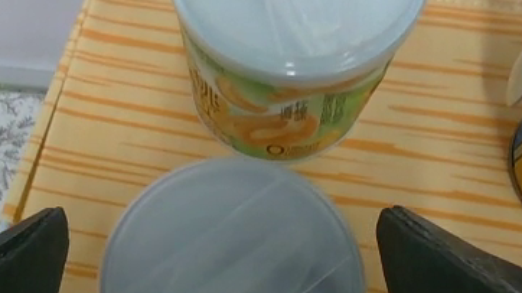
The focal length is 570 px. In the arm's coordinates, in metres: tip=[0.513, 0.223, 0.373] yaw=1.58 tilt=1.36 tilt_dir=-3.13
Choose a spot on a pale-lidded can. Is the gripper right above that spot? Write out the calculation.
Pale-lidded can: at (234, 290)
Where the gripper would land: (223, 215)
Offset right in the image ~ 0.003 m
Offset up in the image ~ -0.020 m
Image right, in the arm's axes = (cos(yaw), sin(yaw)) = (cos(1.58), sin(1.58)) = (-0.009, 1.000)
Image up, in the arm's axes = (-sin(yaw), cos(yaw)) = (-1.000, -0.009)
Move = offset right * image right + offset up * image up = 0.003 * (-0.009, 1.000) + (-0.020) * (-1.000, -0.009) = (0.020, 0.003) m
Goal = tip + move = (0.513, 0.223) + (0.020, 0.003) = (0.533, 0.226) m
Distance to move = sqrt(0.020**2 + 0.003**2) = 0.02022 m
Lined up (within 0.02 m)? 0.02022 >= 0.02, so no
